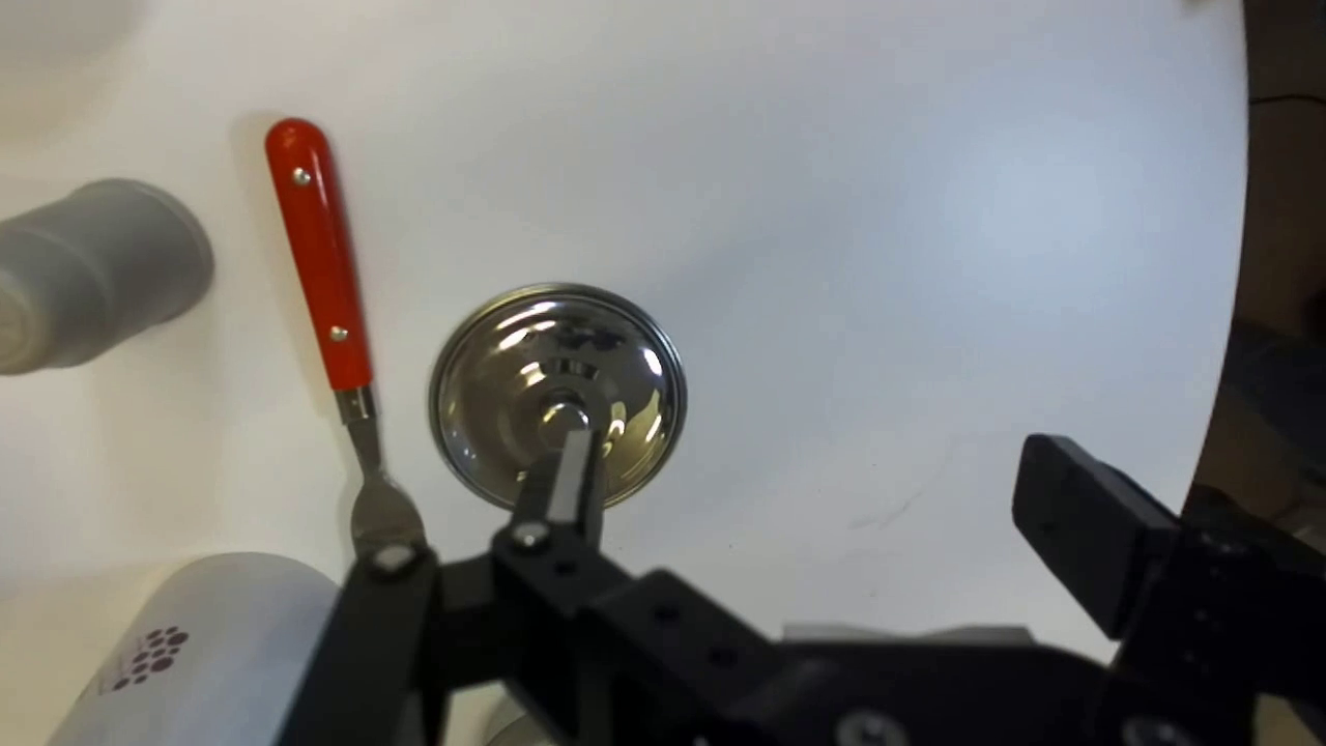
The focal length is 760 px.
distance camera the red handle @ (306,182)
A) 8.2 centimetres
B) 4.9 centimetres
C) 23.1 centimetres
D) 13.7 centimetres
C) 23.1 centimetres
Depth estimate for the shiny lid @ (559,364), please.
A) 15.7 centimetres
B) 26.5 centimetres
B) 26.5 centimetres
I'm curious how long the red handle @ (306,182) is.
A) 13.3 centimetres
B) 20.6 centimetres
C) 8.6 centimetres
C) 8.6 centimetres
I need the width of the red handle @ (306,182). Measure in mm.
17 millimetres.
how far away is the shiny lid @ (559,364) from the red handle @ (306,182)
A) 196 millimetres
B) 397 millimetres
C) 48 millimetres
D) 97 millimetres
D) 97 millimetres
